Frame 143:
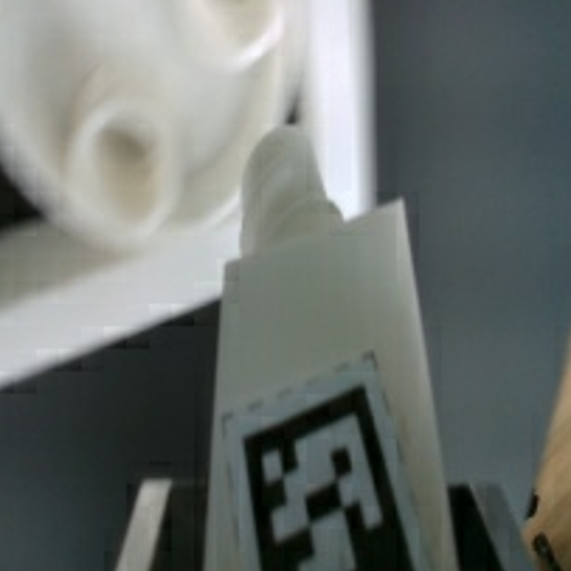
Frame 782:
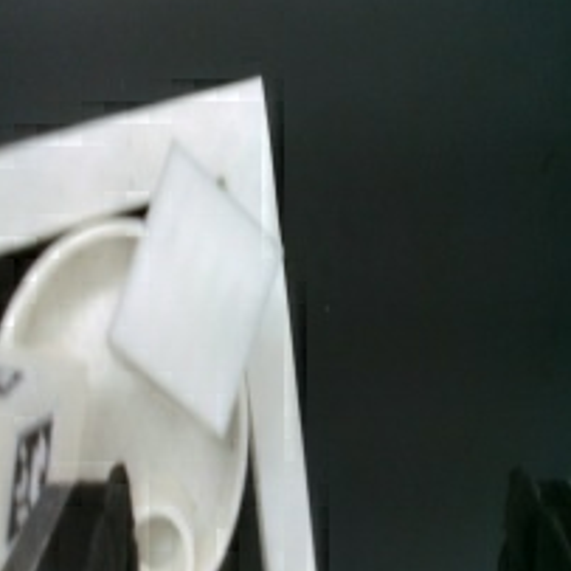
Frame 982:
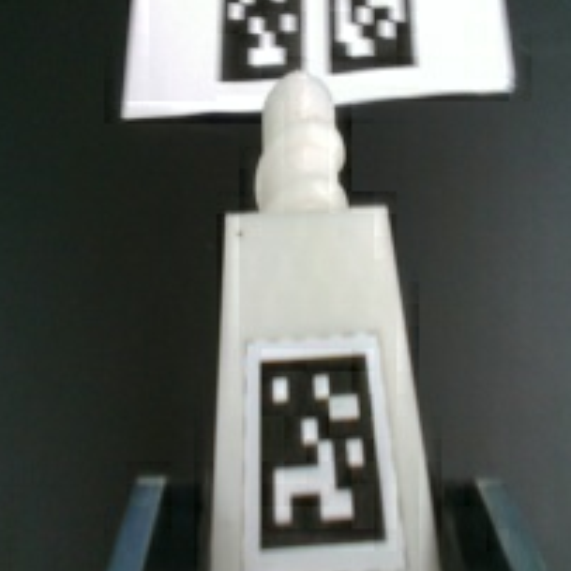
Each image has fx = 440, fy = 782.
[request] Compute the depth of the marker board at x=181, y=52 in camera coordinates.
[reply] The marker board at x=181, y=52 sits about 10.0 inches away.
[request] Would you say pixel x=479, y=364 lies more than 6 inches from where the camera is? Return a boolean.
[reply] true
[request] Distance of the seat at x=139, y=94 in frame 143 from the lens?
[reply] It's about 6.4 inches away.
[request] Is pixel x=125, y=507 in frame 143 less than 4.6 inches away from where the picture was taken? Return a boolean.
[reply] false
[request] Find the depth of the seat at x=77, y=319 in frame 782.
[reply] Looks like 7.5 inches.
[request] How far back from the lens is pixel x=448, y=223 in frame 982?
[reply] It's 8.9 inches away.
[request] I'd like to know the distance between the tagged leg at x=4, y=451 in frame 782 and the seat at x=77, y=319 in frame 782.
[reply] Just about 2.7 inches.
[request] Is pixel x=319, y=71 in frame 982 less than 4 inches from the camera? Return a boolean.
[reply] false
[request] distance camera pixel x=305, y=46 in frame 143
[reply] 6.2 inches.
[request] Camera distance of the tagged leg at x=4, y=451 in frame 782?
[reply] Depth: 5.0 inches.
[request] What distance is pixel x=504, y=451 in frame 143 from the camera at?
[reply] The camera is 13.2 inches from pixel x=504, y=451 in frame 143.
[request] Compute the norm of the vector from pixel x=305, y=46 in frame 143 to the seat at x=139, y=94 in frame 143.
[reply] Straight line: 2.4 inches.
